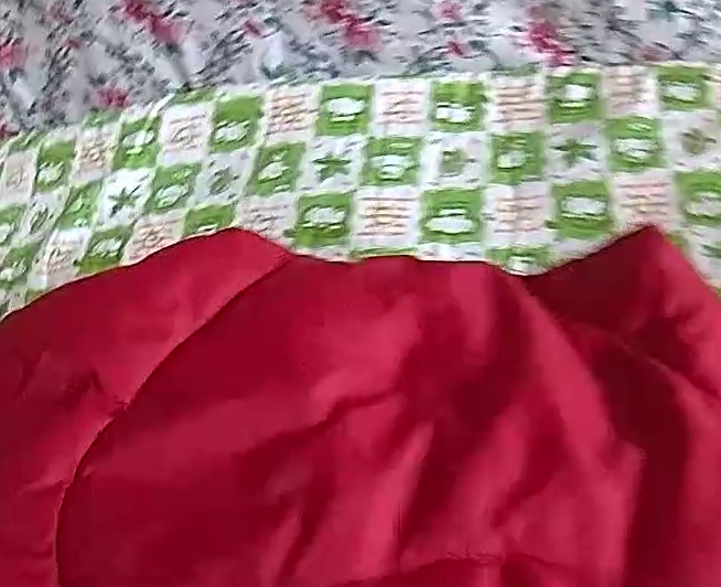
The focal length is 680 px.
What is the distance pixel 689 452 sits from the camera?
16.5cm

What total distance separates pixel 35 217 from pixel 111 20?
172 mm

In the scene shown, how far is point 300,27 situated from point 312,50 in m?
0.020

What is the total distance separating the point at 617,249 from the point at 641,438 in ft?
0.346

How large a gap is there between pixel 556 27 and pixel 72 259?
0.388m

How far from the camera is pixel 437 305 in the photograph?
21.4cm

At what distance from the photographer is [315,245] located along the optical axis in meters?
0.413

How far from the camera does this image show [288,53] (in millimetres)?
487

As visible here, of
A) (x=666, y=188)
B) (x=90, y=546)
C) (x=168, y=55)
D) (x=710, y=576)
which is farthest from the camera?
(x=168, y=55)

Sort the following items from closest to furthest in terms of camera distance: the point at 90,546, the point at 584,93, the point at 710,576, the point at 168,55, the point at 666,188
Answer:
the point at 710,576 → the point at 90,546 → the point at 666,188 → the point at 584,93 → the point at 168,55

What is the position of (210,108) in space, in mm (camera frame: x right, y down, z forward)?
(-107, -144, 492)

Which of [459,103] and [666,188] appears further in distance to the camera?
[459,103]

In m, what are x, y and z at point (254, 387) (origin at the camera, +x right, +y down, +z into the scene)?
(-0.032, 0.028, 0.199)

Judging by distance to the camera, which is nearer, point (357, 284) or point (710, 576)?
point (710, 576)

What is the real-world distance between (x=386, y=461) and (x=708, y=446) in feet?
0.301

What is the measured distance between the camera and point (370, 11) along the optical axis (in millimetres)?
457

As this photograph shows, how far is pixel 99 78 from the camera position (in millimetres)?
507

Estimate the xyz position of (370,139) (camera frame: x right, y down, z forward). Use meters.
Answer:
(0.010, -0.105, 0.453)

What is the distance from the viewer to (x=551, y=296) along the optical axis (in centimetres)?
24.2

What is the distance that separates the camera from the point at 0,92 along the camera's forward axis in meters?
0.519

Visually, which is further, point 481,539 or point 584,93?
point 584,93

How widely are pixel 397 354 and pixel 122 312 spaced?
0.104 metres

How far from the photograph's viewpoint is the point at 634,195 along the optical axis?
1.265ft
